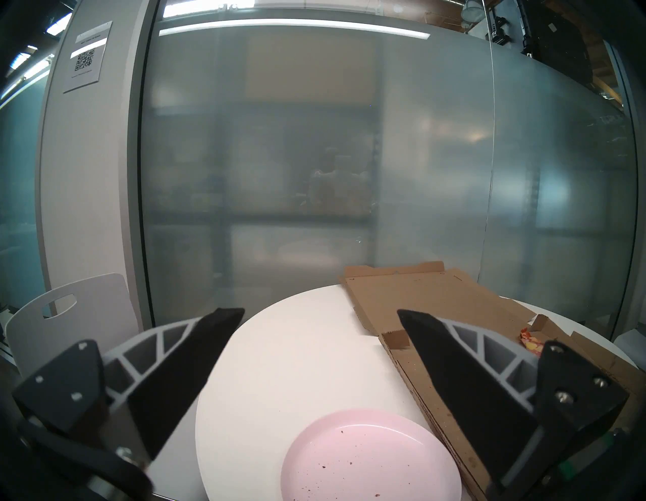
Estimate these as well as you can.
### How far does pixel [462, 117] lie from the point of view of this shot?
(1) 0.846 m
(2) 0.498 m
(3) 0.294 m
(4) 1.435 m
(1) 0.846 m

### Please compute the straight-line distance between pixel [313, 102] and pixel [319, 233].
(1) 0.324 m
(2) 0.471 m
(2) 0.471 m

### What is the distance between the camera and pixel [319, 233]?
(1) 1.914 m
(2) 0.929 m
(2) 0.929 m

### Which is nearer in depth, pixel [254, 344] or pixel [479, 63]?
(1) pixel [254, 344]
(2) pixel [479, 63]
(1) pixel [254, 344]

### Quick sanity check: pixel [313, 102] more than 0.4 m out from the camera?
(1) No
(2) Yes
(2) Yes

### How far is it from pixel [167, 200] over to pixel [462, 117]?
(1) 0.569 m
(2) 2.365 m
(3) 1.159 m
(3) 1.159 m

### How far from the camera would you say pixel [167, 200] is?
(1) 0.880 m
(2) 0.190 m
(3) 0.088 m
(4) 0.409 m
(1) 0.880 m

